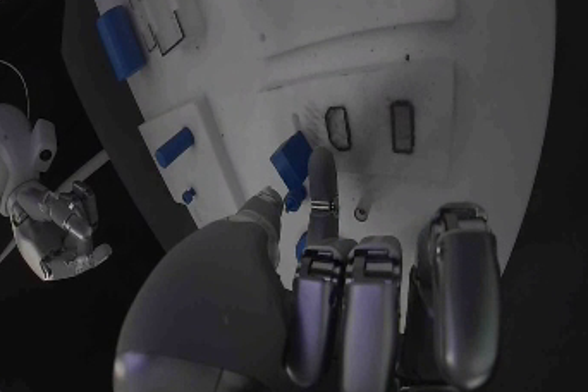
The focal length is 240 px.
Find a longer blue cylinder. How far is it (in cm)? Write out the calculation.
Position in the image: (183, 138)
Opposite edges: (158, 161), (191, 133)
Size in pixels = sqrt((191 - 158)^2 + (161 - 133)^2) = 43 px
Real size: about 3.8 cm
Distance = focal length * real size / size in pixels = 240 * 3.8 / 43 = 21.2 cm
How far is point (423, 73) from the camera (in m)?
0.089
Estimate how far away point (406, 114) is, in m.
0.105
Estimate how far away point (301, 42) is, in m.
0.116
